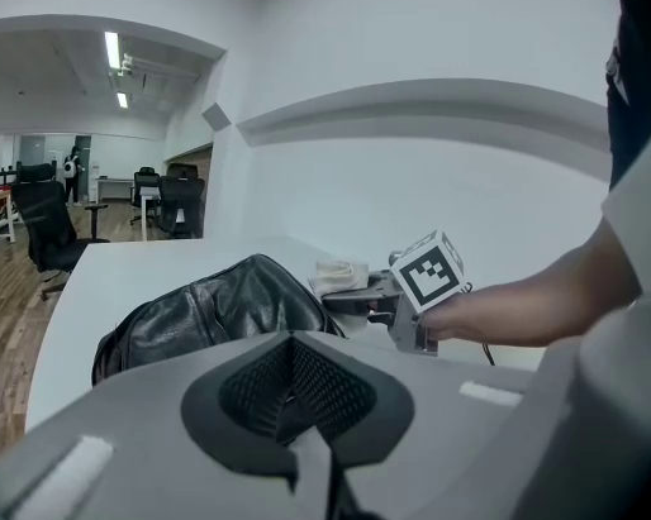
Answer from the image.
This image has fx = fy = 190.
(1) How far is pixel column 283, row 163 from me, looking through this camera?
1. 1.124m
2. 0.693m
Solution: 1.
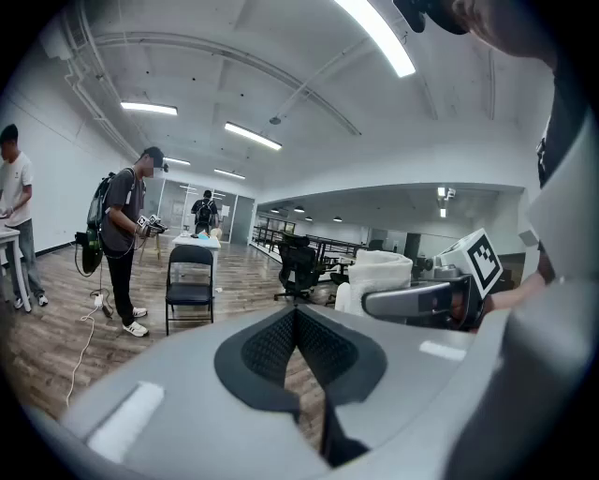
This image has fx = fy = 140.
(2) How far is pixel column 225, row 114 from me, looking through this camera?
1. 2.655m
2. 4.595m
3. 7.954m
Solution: 1.
